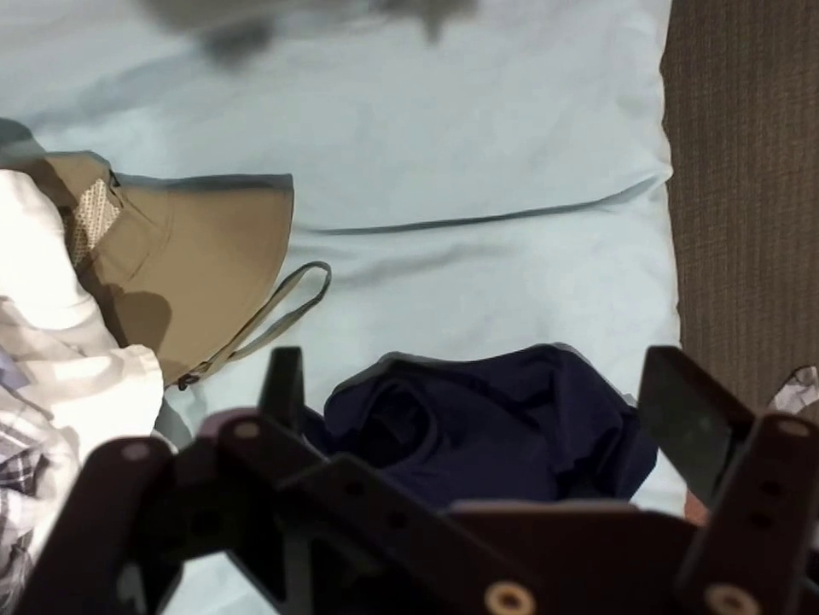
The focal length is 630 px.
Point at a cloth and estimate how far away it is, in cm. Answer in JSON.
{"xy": [504, 428], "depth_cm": 47.5}
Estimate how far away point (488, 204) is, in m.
0.47
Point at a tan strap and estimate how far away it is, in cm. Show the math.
Location: (235, 351)
Opposite edges: (197, 381), (330, 266)
Size in the image = sqrt((330 - 197)**2 + (381 - 266)**2) = 176 px
Actual size ~ 13.5 cm
Distance from the camera = focal length * actual size / size in the image = 630 * 13.5 / 176 = 48.3 cm
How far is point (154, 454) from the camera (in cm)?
10.8
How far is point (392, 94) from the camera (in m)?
0.42
